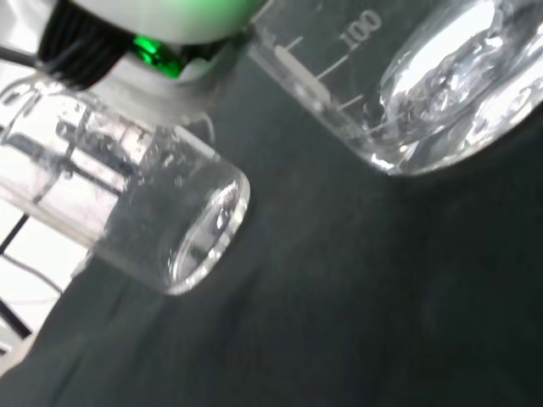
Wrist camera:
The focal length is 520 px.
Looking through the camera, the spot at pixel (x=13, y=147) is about 18.5 cm away.
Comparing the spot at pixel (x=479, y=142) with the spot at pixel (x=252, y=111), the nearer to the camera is the spot at pixel (x=479, y=142).
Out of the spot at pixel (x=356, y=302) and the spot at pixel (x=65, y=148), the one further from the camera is the spot at pixel (x=65, y=148).
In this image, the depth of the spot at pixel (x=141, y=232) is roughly 20.7 cm.
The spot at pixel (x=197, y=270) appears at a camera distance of 21.1 cm.
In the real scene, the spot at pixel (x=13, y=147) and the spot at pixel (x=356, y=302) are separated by 13.7 cm, point to point.
